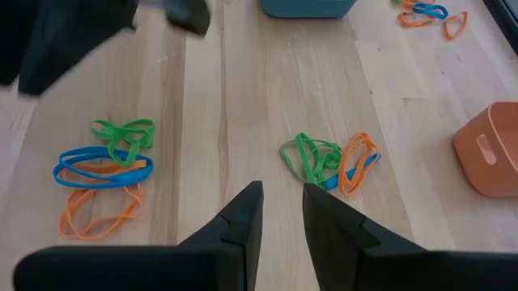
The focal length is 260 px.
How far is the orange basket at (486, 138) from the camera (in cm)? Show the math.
True size ≈ 9.7 cm
Edges: (485, 109), (485, 195)
Size in the image = 195 − 109 = 86 px
Depth = focal length × true size / size in the image = 260 × 9.7 / 86 = 29.3 cm
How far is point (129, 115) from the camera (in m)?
0.27
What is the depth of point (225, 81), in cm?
30.6
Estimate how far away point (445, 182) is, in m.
0.30
